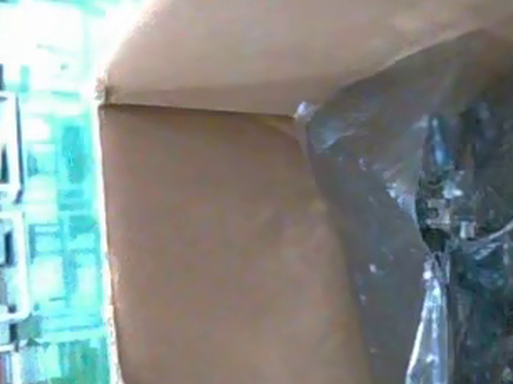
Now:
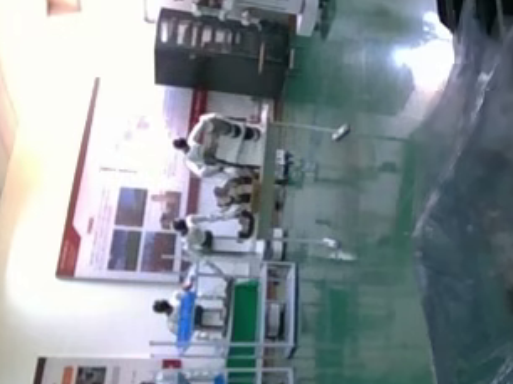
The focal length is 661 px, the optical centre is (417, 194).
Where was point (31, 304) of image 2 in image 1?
out of view
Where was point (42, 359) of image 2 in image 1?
out of view
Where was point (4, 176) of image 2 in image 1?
out of view
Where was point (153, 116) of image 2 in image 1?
out of view
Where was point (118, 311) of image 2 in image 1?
out of view
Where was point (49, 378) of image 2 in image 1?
out of view
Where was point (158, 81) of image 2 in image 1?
out of view
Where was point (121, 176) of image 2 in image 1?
out of view
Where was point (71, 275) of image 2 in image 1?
out of view
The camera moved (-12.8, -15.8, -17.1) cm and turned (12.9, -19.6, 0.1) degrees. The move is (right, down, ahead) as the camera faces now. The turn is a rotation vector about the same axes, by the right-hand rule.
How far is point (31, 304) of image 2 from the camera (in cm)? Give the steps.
In image 1: out of view, so can't triangulate
Depth ≈ 648.0 cm
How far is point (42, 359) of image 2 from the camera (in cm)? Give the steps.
In image 1: out of view, so can't triangulate
Depth ≈ 630.7 cm
